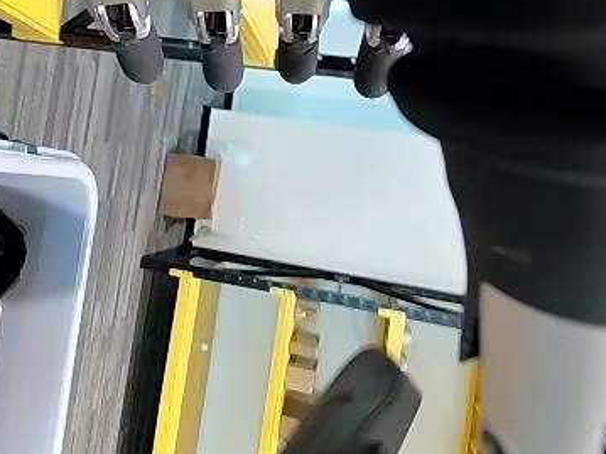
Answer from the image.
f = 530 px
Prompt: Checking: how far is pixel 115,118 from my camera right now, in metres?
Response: It's roughly 1.221 m from the lens.

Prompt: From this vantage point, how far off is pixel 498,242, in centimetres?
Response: Around 6.6 cm.

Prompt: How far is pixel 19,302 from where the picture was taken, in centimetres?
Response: It's about 48.0 cm away.

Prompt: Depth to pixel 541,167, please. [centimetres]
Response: About 5.6 cm.

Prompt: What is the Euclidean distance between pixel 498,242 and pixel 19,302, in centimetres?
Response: About 51.0 cm, straight-line.

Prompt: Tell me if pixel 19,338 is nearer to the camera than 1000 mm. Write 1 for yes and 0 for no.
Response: 1

